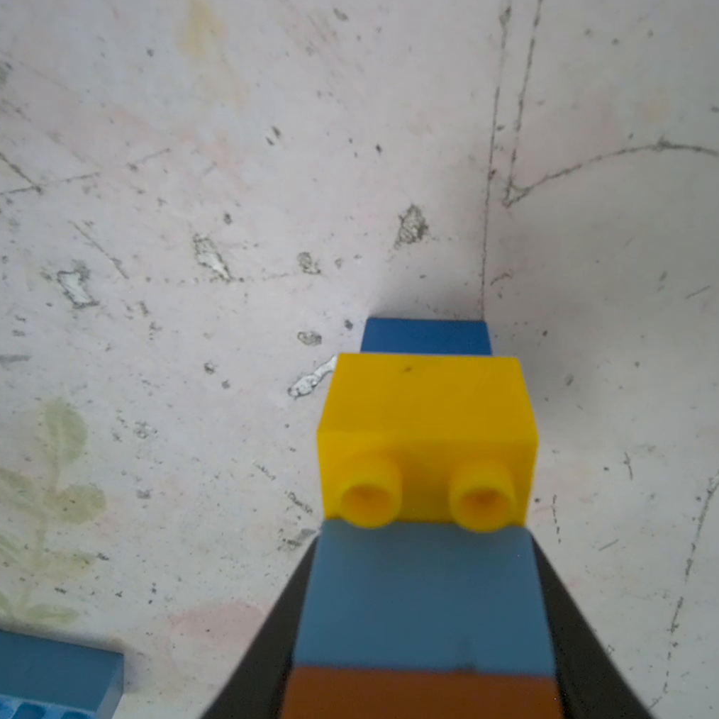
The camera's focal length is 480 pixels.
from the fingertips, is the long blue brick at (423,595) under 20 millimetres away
nope
